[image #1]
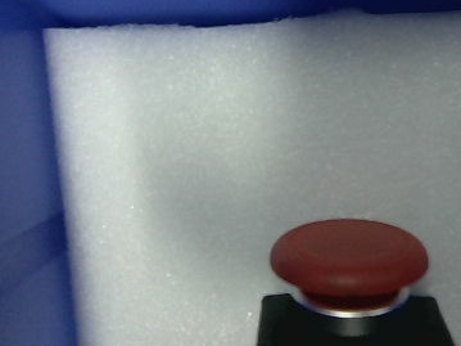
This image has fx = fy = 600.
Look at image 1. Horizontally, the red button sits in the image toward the right.
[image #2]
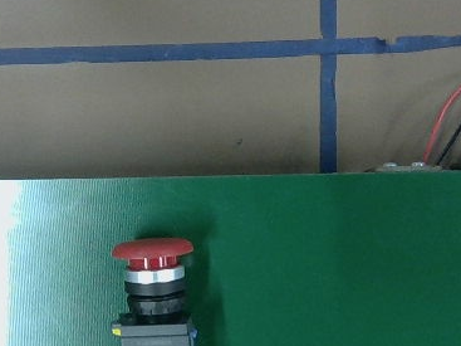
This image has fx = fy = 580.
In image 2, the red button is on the left.
